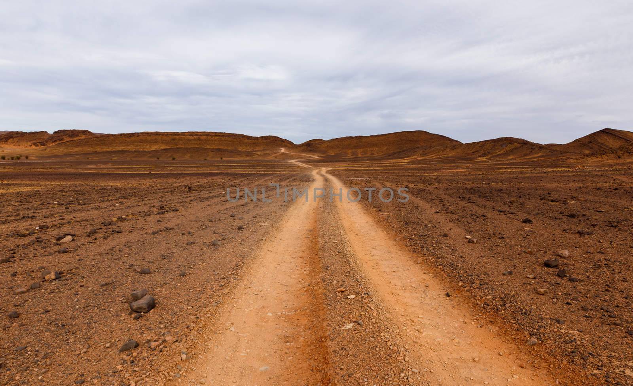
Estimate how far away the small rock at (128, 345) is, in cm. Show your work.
Edge pixels: (118, 351), (137, 341)
Actual span ≈ 23.5 cm
Span in the image = √((137 − 118)² + (351 − 341)²) = 21 px
Focal length ≈ 330 px
Distance from the camera = focal length × actual span ÷ span in the image = 330 × 23.5 ÷ 21 = 369.3 cm
